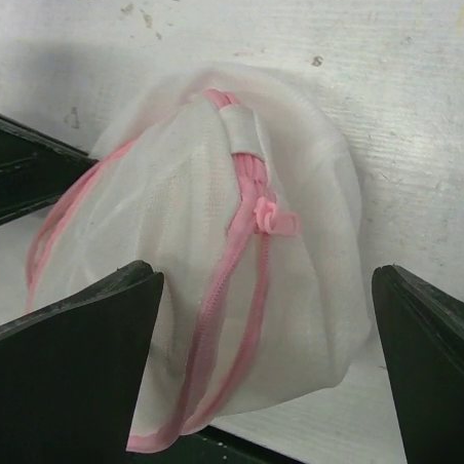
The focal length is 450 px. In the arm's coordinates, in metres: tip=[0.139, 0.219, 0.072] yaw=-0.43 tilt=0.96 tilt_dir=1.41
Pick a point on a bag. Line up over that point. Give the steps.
Bag: pixel (217, 196)
Where the gripper would land: (263, 271)
Offset right in the picture ≈ -0.012 m
Offset up in the picture ≈ 0.024 m
Picture right, in the arm's axes = (cos(yaw), sin(yaw)) = (cos(-0.43), sin(-0.43)) = (0.909, -0.417)
Picture up, in the arm's axes = (-sin(yaw), cos(yaw)) = (0.417, 0.909)
Move = offset right × picture right + offset up × picture up = -0.012 × (0.909, -0.417) + 0.024 × (0.417, 0.909) = (-0.001, 0.027) m
Goal = tip + move = (0.139, 0.219) + (-0.001, 0.027) = (0.138, 0.246) m
Length of the move = √((-0.001)² + 0.027²) = 0.027 m
Lined up already (within 0.02 m)? 0.027 ≥ 0.02, so no
